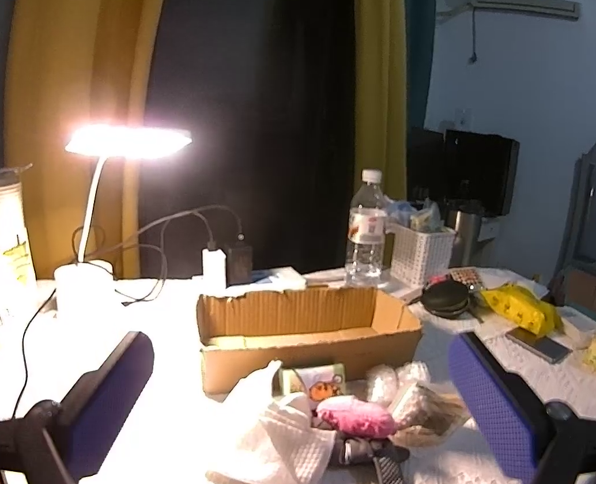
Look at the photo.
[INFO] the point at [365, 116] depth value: 113.3 cm
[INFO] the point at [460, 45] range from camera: 194.4 cm
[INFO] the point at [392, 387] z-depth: 34.8 cm
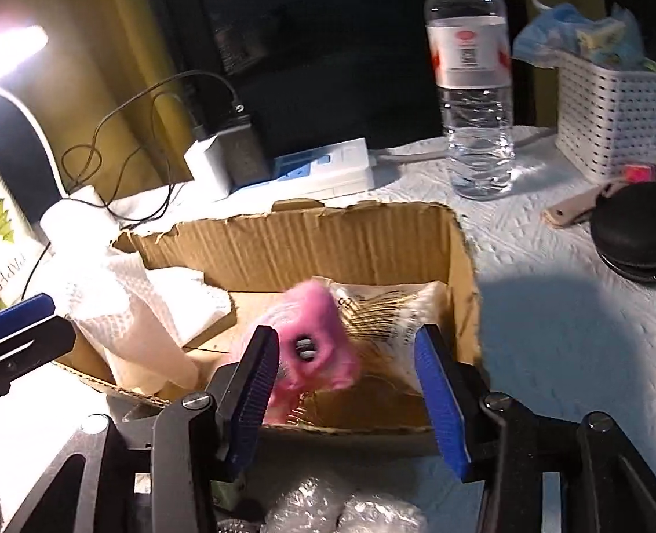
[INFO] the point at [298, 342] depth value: 15.4 cm
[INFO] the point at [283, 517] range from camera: 12.9 cm
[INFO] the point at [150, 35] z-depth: 40.7 cm
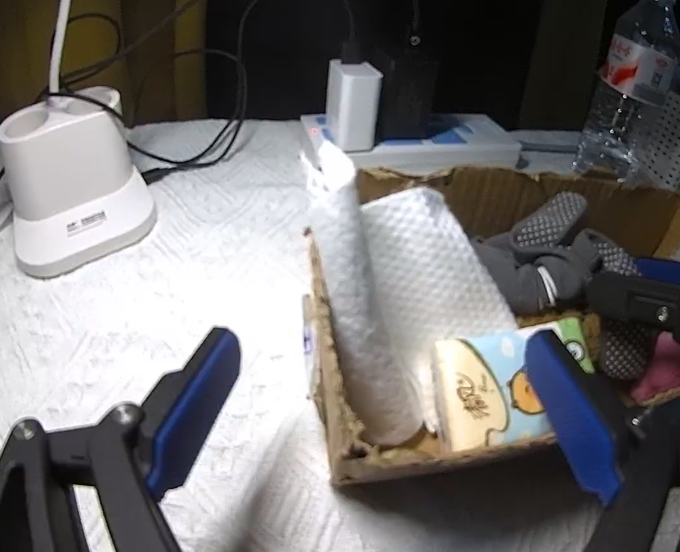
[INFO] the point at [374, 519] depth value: 13.0 cm
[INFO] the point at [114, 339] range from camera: 17.2 cm
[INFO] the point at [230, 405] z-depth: 15.9 cm
